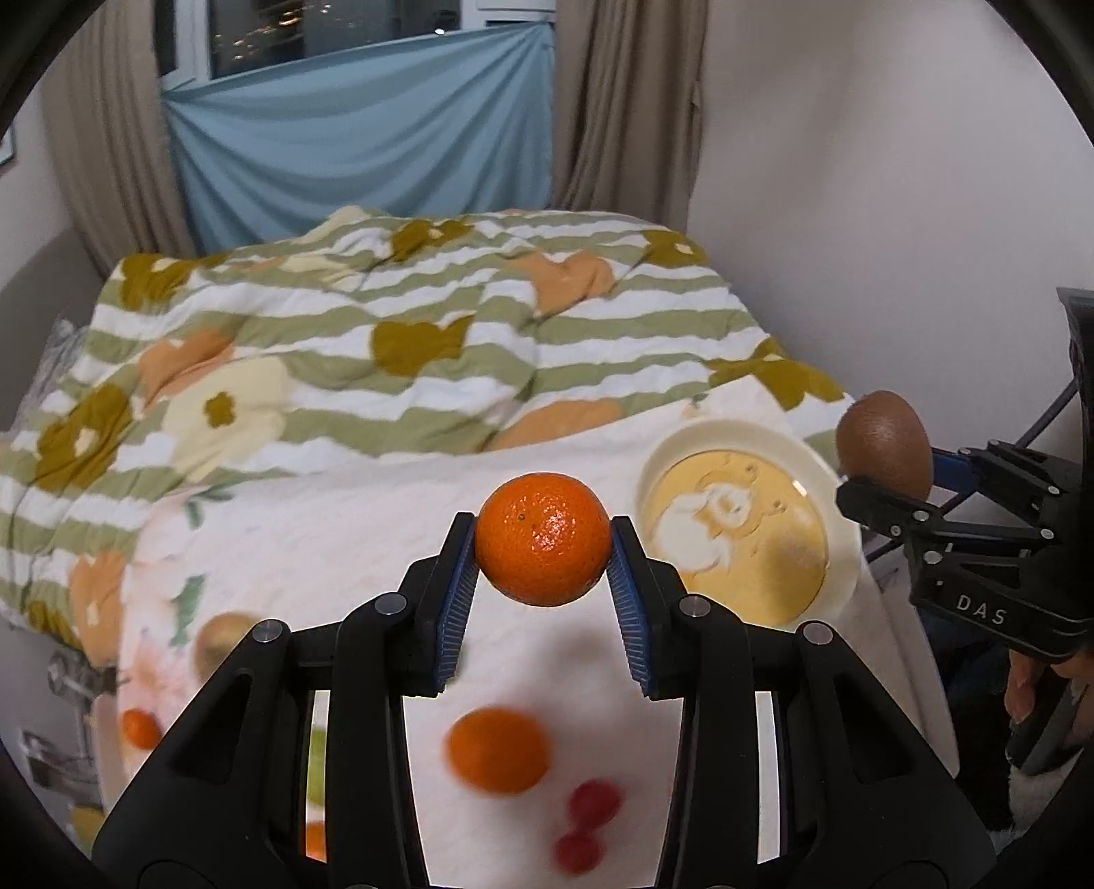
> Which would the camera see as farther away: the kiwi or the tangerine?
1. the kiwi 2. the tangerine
1
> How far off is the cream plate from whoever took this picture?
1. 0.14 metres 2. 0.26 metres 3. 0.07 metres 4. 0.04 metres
2
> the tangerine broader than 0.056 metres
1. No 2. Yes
1
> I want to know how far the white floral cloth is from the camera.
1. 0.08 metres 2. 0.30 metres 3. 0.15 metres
2
